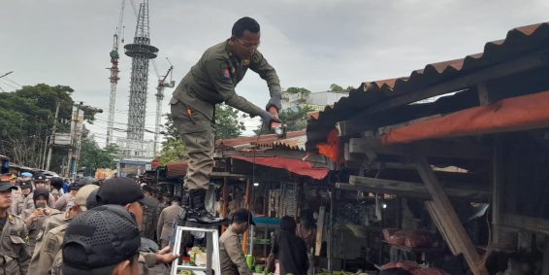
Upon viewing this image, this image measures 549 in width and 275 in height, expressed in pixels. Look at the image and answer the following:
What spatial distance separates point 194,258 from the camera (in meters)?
9.77

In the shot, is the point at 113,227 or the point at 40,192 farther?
the point at 40,192

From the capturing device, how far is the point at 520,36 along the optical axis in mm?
2321

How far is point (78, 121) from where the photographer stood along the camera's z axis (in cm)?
5523

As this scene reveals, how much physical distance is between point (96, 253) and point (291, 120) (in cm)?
3106

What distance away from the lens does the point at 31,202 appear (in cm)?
1122

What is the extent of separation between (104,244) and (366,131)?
2.91 metres

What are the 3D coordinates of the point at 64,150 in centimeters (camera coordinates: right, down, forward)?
(-2418, 146, 5743)

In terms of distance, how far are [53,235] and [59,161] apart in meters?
62.8

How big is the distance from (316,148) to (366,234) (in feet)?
14.4

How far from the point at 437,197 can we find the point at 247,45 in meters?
2.27

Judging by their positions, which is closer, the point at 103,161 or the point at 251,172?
the point at 251,172

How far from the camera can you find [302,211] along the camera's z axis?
33.5 feet

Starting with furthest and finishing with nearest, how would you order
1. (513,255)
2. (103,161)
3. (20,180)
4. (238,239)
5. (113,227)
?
(103,161) → (20,180) → (238,239) → (513,255) → (113,227)

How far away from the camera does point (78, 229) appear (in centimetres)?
183

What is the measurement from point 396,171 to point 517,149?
7.09 ft

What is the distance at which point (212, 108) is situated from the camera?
552 centimetres

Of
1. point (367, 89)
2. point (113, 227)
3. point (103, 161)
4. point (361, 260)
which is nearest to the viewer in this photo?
point (113, 227)

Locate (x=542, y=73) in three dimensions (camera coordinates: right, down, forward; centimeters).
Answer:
(143, -34, 284)

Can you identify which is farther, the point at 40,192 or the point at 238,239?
the point at 40,192

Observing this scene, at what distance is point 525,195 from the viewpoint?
4.58 metres

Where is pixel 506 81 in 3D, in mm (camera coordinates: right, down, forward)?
(1276, -310, 2906)

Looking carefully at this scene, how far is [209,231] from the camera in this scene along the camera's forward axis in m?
5.15
